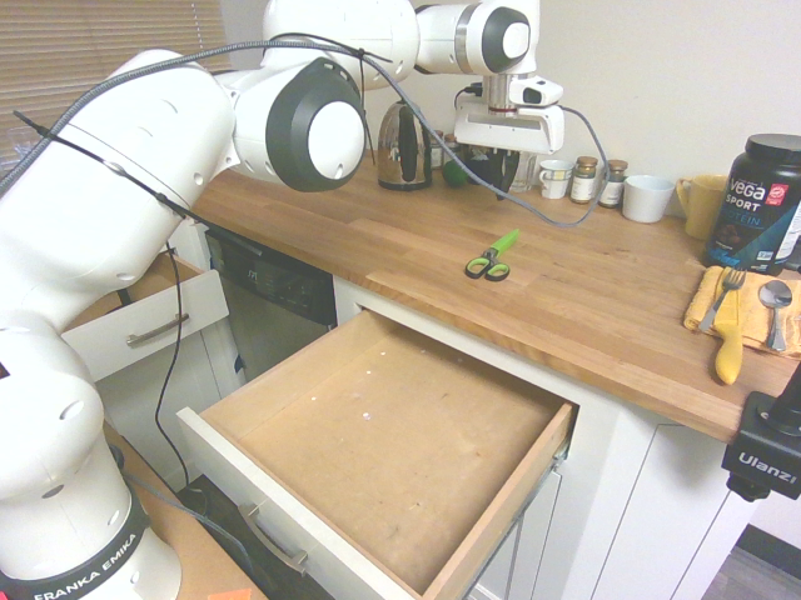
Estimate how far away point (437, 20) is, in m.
0.711
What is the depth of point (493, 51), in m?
0.680
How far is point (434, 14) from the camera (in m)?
0.717
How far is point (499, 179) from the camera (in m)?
0.891
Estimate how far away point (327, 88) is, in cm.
42.5
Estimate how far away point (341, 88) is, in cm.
43.6
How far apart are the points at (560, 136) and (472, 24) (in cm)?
23.0
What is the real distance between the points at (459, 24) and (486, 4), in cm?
4.3
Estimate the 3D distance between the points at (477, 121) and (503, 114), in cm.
5.2
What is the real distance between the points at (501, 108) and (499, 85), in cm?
4.0
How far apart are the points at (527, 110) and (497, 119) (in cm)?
6.4
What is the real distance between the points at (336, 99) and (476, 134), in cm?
50.1
